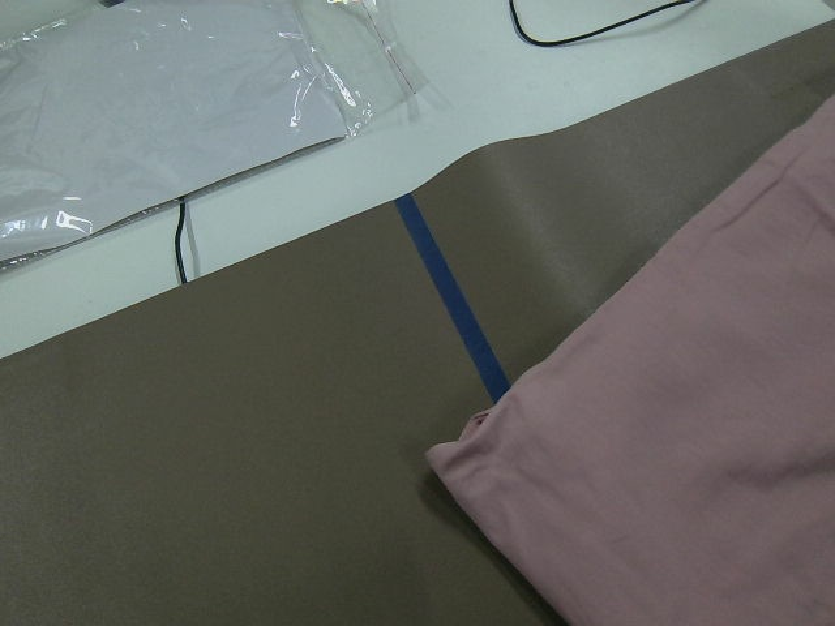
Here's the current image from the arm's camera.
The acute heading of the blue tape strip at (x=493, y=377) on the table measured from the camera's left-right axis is 68 degrees.
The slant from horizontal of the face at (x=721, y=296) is 1 degree.
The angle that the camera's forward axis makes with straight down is 30 degrees.
